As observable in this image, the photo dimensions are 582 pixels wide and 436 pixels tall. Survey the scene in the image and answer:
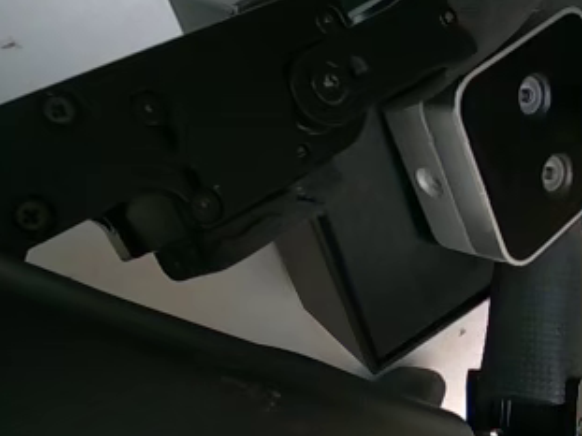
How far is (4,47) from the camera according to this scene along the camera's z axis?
0.145 metres

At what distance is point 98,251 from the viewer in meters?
0.168

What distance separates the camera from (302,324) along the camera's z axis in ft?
0.661

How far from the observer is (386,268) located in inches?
6.13

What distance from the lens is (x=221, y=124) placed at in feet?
0.280

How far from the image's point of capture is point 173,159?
0.083 meters

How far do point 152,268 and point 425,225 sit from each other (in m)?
0.064

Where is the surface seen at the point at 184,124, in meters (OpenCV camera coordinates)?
(-0.011, -0.010, 0.083)

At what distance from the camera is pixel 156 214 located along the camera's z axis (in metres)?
0.086

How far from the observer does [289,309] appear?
0.198 m

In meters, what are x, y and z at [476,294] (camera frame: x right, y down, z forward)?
(0.044, 0.018, 0.170)

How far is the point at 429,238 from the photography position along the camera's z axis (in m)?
0.158

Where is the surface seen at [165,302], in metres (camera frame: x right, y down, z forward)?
(-0.029, 0.020, 0.181)
